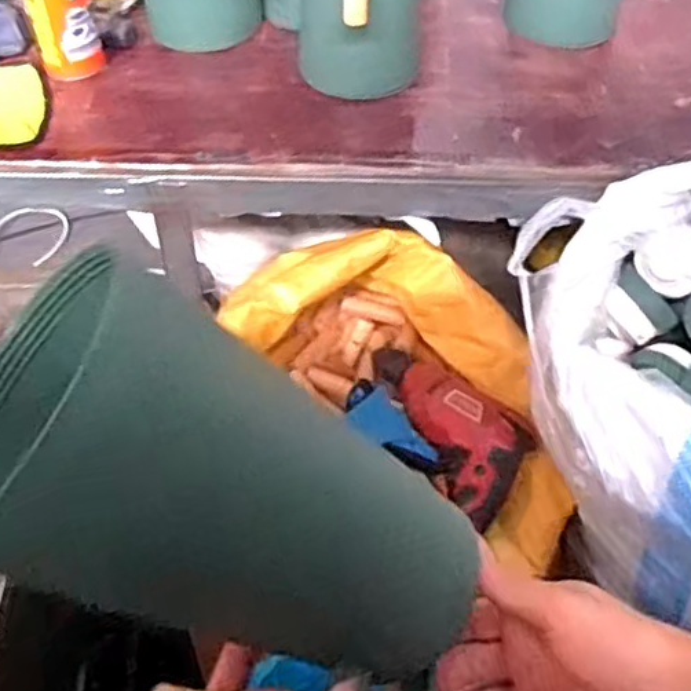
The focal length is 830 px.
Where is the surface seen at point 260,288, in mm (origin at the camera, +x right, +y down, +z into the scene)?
(-96, -67, 945)

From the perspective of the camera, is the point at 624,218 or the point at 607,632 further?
the point at 624,218

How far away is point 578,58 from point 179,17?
446 millimetres

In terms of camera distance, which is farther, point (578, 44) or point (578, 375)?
point (578, 44)

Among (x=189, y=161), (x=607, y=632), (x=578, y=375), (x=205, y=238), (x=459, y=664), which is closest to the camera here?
(x=607, y=632)

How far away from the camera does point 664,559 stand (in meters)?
0.722

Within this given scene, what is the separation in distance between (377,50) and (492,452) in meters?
0.413

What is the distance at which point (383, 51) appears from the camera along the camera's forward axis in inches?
31.15

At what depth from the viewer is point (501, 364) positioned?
2.939 ft

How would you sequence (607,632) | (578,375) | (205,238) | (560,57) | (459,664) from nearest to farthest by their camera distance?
(607,632) → (459,664) → (578,375) → (560,57) → (205,238)

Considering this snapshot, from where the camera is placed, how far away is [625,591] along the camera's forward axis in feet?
2.622

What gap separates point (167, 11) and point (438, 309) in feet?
1.474

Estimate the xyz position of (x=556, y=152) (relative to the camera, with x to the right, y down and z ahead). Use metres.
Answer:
(0.211, -0.194, 0.815)

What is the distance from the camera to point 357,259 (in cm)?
93.8

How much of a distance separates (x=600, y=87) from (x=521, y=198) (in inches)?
7.08

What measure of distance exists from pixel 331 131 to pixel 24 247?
1068 millimetres

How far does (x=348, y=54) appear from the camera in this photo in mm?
788

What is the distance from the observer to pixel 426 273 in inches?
36.39

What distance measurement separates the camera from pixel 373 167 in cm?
80.6

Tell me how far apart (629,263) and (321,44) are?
1.199ft

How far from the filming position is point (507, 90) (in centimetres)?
86.0

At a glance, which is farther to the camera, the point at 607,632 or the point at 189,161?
the point at 189,161

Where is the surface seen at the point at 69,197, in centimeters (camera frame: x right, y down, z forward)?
(-27.5, -14.9, 81.7)
